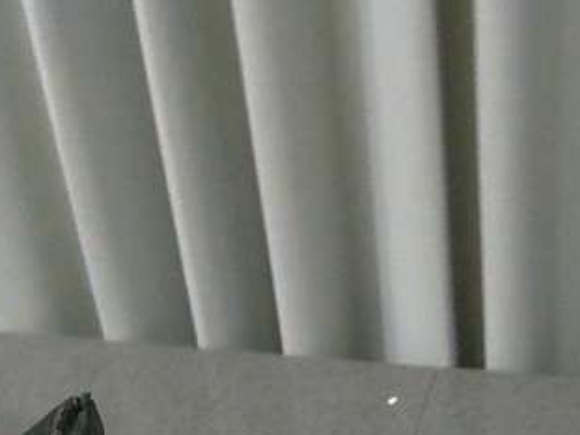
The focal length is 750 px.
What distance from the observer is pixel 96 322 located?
747 millimetres

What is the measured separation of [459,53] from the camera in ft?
1.715

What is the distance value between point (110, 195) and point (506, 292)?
1.145 ft

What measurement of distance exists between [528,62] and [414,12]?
0.084 m

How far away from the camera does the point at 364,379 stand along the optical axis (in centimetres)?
60.3

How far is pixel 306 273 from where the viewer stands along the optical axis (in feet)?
2.047

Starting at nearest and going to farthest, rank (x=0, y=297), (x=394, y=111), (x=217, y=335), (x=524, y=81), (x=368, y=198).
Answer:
1. (x=524, y=81)
2. (x=394, y=111)
3. (x=368, y=198)
4. (x=217, y=335)
5. (x=0, y=297)

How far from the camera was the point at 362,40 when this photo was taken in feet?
1.802

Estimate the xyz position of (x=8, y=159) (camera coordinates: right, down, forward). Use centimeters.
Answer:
(-25.8, -5.3, 69.2)

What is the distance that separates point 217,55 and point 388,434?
319mm

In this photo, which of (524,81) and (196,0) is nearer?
(524,81)

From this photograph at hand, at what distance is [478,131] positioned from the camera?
0.533 metres

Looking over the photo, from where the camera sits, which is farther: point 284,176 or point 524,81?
point 284,176

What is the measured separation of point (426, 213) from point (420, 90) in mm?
94

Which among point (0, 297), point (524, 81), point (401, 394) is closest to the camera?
point (524, 81)

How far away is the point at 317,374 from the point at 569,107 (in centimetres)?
28.9

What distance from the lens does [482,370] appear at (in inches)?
23.70

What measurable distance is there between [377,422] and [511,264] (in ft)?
0.513

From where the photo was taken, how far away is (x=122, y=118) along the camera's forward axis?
0.644 metres

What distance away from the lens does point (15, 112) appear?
2.217ft

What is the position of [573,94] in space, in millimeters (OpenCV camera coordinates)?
(202, -87, 522)

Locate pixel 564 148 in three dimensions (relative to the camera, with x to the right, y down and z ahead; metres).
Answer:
(0.201, -0.050, 0.536)
